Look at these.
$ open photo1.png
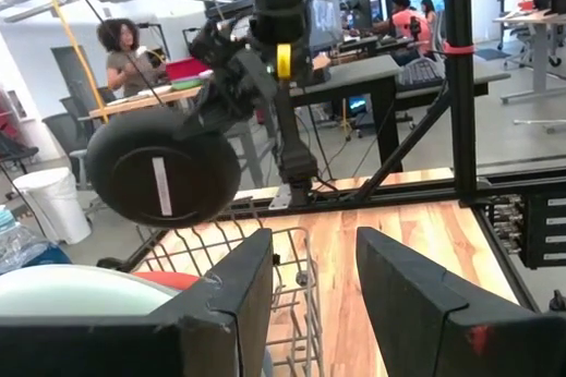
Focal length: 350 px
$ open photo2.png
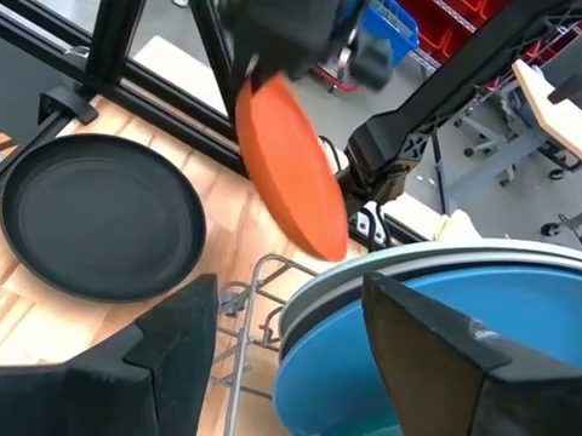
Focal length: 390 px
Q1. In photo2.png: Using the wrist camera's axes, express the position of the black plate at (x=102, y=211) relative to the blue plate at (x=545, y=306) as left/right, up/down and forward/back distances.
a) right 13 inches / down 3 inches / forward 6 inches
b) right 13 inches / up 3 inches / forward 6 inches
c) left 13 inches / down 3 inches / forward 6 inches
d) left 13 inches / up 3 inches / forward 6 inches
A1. d

